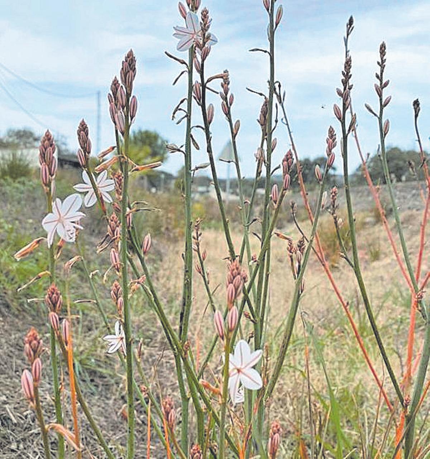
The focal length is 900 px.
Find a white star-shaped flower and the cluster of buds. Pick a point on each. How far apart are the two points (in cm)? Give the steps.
White star-shaped flower: pixel (243, 370), depth: about 45.5 cm
Cluster of buds: pixel (123, 94), depth: about 49.5 cm
Offset in the image plane: about 15.9 cm
Depth offset = 49.5 - 45.5 = 4.0 cm
Straight-line distance = sqrt(offset in the image plane^2 + depth offset^2) = sqrt(15.9^2 + 4.0^2) = 16.4 cm
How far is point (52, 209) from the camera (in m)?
0.481
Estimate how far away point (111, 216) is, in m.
0.589
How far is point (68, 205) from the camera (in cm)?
48.0
